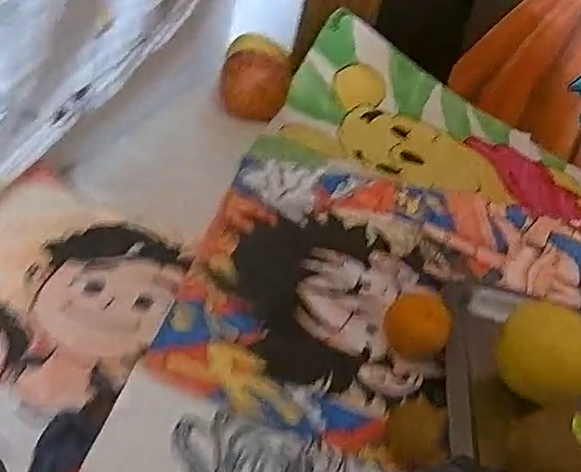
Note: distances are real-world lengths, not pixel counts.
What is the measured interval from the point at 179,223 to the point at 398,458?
20.6 centimetres

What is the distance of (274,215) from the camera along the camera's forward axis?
45.3cm

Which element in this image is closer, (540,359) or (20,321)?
(20,321)

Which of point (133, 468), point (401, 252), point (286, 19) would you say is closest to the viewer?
point (133, 468)

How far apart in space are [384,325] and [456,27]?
0.609 meters

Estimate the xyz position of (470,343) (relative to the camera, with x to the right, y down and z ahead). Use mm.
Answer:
(108, 62, 383)

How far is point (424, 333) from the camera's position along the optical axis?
347 mm

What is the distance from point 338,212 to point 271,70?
17.4cm

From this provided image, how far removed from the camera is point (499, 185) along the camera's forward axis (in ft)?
2.020

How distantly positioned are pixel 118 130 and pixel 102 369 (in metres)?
0.250

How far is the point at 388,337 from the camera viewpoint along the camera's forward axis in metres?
0.357

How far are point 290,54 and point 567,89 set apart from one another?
0.406m

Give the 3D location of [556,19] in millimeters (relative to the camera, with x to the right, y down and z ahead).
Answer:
(353, -289, 799)

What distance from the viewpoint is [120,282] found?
348mm

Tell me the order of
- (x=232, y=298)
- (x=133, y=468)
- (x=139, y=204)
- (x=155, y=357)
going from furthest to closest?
(x=139, y=204)
(x=232, y=298)
(x=155, y=357)
(x=133, y=468)

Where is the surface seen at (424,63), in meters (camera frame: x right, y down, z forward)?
(0.185, -0.235, 0.874)

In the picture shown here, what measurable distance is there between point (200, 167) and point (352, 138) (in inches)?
7.03

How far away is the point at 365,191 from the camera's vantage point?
494mm

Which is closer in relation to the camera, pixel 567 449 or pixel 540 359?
pixel 567 449

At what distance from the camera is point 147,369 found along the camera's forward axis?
11.36 inches

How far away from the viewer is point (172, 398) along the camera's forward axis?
27.9 centimetres

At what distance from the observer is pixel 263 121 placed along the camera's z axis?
59.4cm
